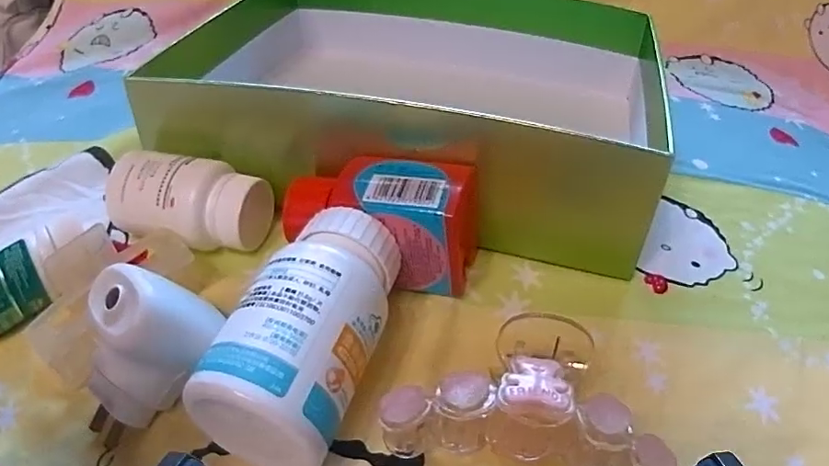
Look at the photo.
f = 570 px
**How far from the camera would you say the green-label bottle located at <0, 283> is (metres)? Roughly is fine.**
Roughly 0.21 metres.

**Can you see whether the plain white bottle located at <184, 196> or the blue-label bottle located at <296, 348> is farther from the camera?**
It's the plain white bottle.

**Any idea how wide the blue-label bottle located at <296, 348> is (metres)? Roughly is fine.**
That'd be about 0.05 metres.

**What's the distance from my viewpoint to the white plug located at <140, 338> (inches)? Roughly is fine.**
Depth: 7 inches.

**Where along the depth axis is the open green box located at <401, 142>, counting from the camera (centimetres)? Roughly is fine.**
That's 24 centimetres.

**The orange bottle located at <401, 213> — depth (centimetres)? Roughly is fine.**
Estimated at 22 centimetres.

